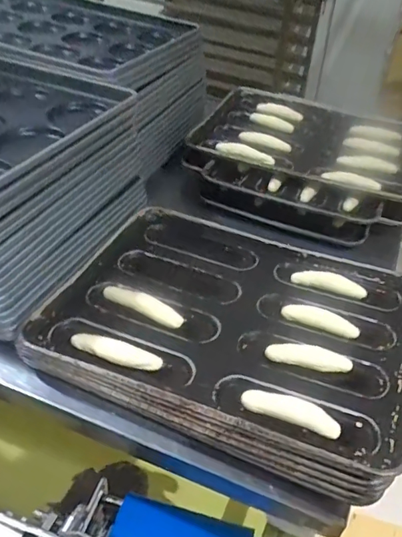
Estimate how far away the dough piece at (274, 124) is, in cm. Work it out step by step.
Edge pixels: (250, 115), (293, 129)
Real size ≈ 12.2 cm
Size in the image = √((293 - 250)² + (129 - 115)²) = 45 px
Focal length ≈ 480 px
Depth = focal length × real size / size in the image = 480 × 12.2 / 45 = 130.1 cm
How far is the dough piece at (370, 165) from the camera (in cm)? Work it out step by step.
Edge pixels: (336, 158), (397, 168)
Real size ≈ 14.3 cm
Size in the image = √((397 - 336)² + (168 - 158)²) = 62 px
Depth = focal length × real size / size in the image = 480 × 14.3 / 62 = 110.7 cm
